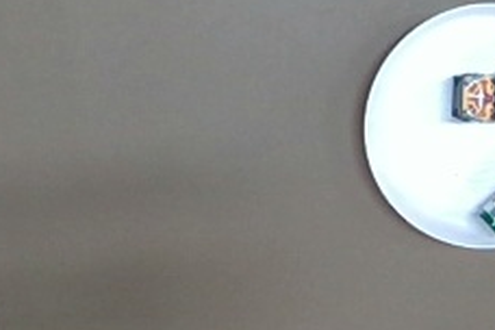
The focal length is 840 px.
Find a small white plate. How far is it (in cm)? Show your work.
Location: (435, 163)
Opposite edges: (488, 5), (488, 248)
Apparent size = 248 - 5 = 243 px
Real size: about 18.4 cm
Depth = focal length * real size / apparent size = 840 * 18.4 / 243 = 63.6 cm
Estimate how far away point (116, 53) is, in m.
0.645
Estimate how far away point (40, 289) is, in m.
0.662
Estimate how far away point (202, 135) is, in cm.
65.0
